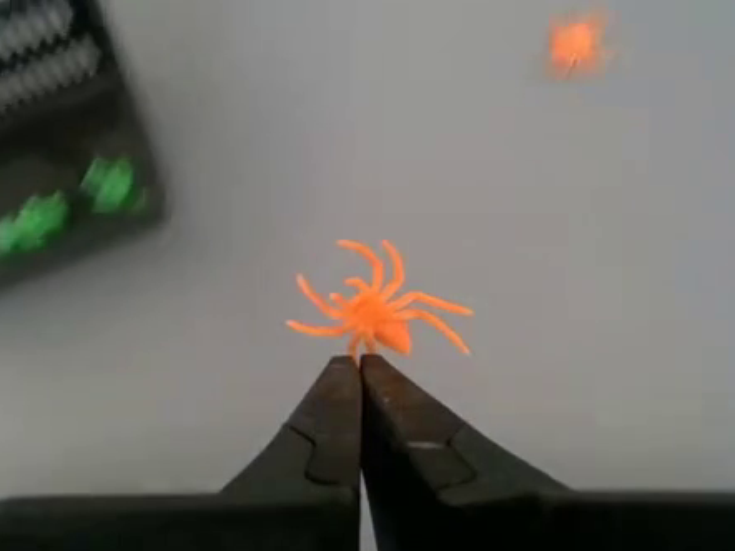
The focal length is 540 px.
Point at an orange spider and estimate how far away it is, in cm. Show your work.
Position in the image: (577, 52)
Opposite edges: (551, 46), (603, 43)
Size in the image = sqrt((603 - 551)^2 + (46 - 43)^2) = 52 px
Physical size: about 2.3 cm
Distance from the camera = focal length * physical size / size in the image = 540 * 2.3 / 52 = 23.9 cm
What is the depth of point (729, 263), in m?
0.224
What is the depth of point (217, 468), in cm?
23.4
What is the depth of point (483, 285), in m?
0.235
